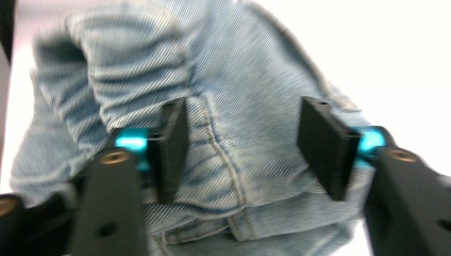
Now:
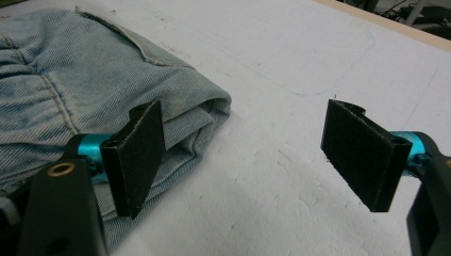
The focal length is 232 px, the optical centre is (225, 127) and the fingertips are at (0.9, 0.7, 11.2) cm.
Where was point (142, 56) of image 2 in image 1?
[319, 92]
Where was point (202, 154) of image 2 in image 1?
[352, 235]
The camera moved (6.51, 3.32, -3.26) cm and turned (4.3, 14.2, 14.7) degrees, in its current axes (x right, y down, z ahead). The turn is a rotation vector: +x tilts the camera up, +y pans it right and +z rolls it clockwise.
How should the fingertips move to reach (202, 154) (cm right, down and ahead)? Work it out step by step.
Same point in image 1: (352, 235)
Lens distortion: small
Corrected for the turn = (352, 235) rotated by (-4.3, -14.2, -14.7) degrees = (311, 217)
Parallax in x = 311 - 202 = 109 px
Pixels from centre = 311 - 225 = 86 px
Depth = (focal length × move right - pixels from centre × move ahead) / parallax = (232 × 6.51 - 86 × (-3.26)) / 109 = (1510.32 - (-280.36)) / 109 = 1790.68 / 109 = 16.4 cm
Right of the camera = (x - centre x) × depth / focal length = (202 - 225) × 16.4 / 232 = -1.6 cm
Down from the camera = (y - centre y) × depth / focal length = (154 - 127) × 16.4 / 232 = 1.9 cm
Offset = (right, down, depth) - fingertips = (-1.6, 1.9, 16.4) - (0.9, 0.7, 11.2) = (-2.5, 1.2, 5.2) cm
Would closing now pinch that exact spot? no
